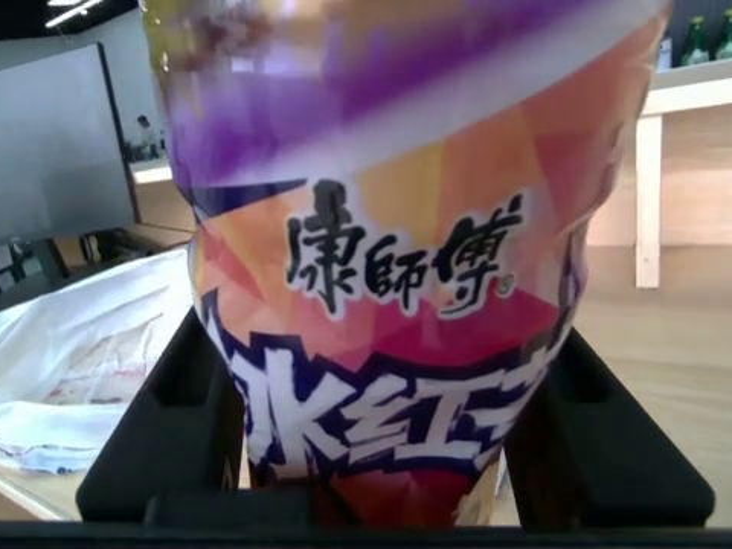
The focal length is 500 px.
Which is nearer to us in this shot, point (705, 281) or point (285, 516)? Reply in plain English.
Point (285, 516) is the nearer one.

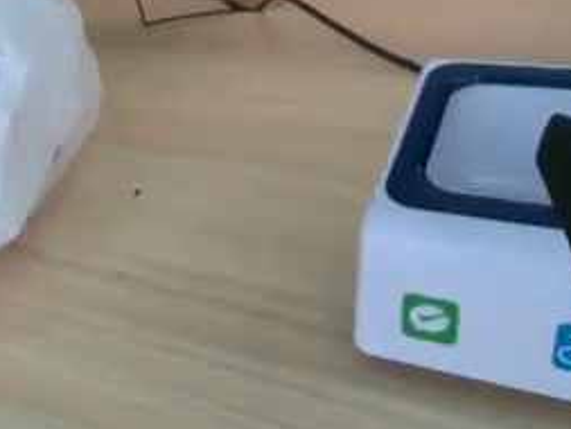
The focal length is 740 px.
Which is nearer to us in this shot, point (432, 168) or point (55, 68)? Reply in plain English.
Point (432, 168) is the nearer one.

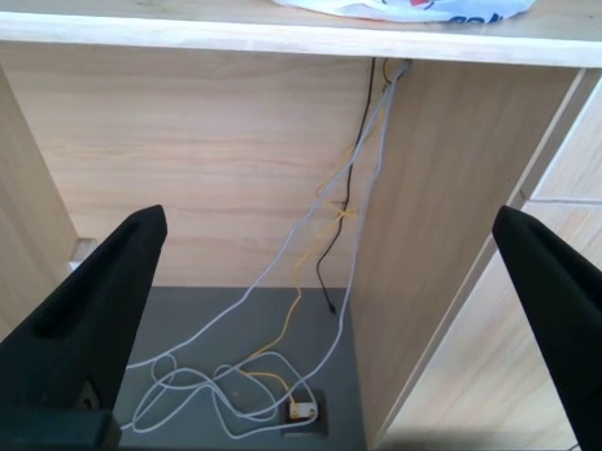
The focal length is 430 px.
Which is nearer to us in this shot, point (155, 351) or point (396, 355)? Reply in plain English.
Point (396, 355) is the nearer one.

